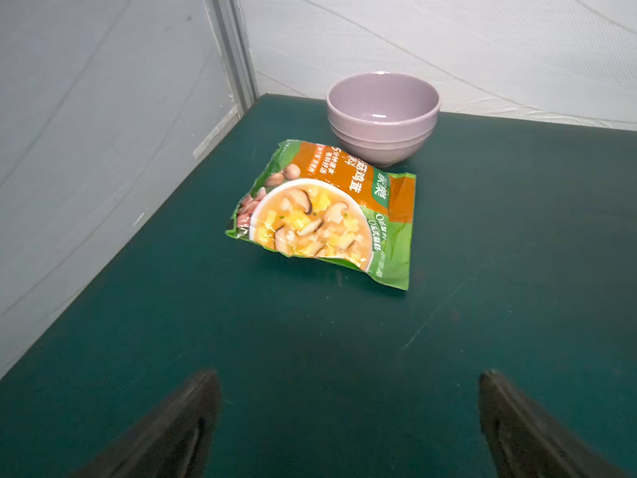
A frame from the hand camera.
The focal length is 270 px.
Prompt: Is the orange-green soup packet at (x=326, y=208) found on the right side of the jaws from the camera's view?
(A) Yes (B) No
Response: (B) No

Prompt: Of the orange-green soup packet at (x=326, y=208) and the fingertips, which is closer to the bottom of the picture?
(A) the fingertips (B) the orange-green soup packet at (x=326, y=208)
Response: (A) the fingertips

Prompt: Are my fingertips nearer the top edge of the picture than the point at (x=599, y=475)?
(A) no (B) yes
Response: (B) yes

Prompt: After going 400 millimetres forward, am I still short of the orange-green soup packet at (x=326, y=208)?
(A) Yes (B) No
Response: (B) No

